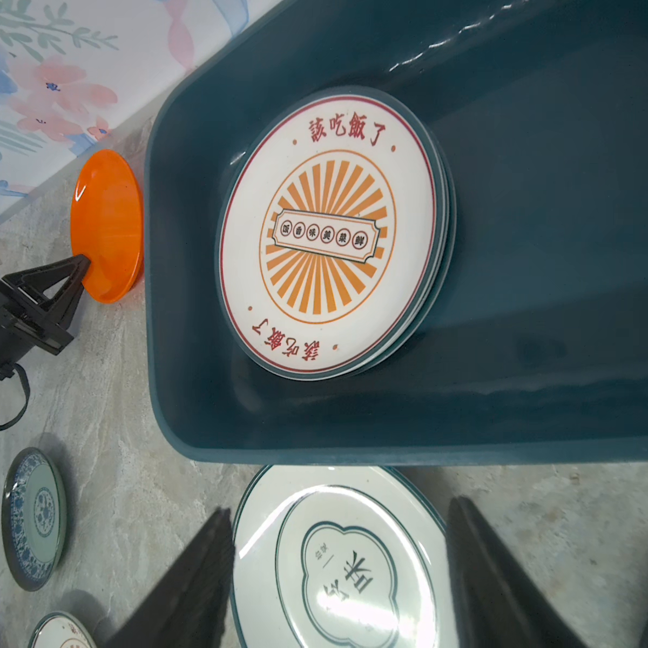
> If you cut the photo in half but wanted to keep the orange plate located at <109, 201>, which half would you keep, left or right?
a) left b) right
a) left
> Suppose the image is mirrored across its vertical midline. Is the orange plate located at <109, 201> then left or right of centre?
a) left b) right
b) right
